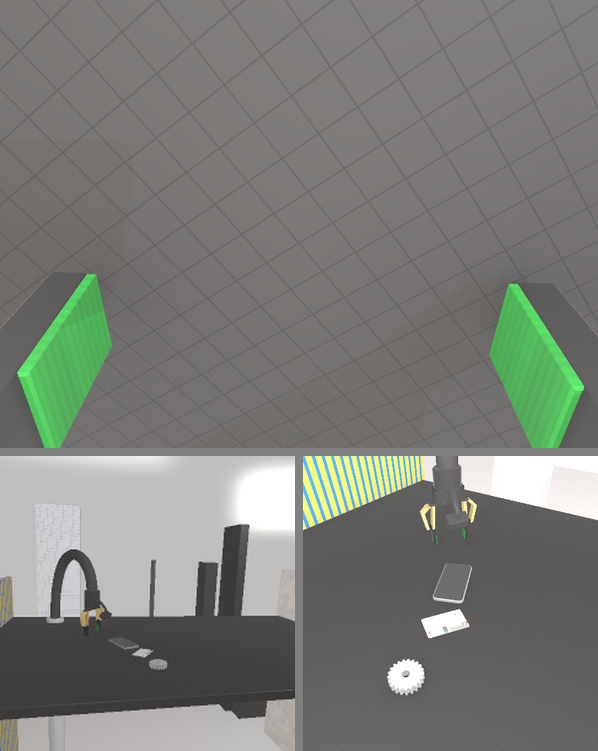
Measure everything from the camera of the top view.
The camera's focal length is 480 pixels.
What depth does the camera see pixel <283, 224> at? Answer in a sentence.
The camera is separated from pixel <283, 224> by 9.8 centimetres.
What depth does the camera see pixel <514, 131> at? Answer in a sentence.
The camera is separated from pixel <514, 131> by 8.7 centimetres.
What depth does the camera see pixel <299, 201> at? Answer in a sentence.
The camera is separated from pixel <299, 201> by 9.5 centimetres.
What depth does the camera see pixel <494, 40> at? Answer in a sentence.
The camera is separated from pixel <494, 40> by 8.0 centimetres.
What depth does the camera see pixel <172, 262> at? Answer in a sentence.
The camera is separated from pixel <172, 262> by 10.4 centimetres.
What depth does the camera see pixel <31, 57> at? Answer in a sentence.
The camera is separated from pixel <31, 57> by 8.4 centimetres.
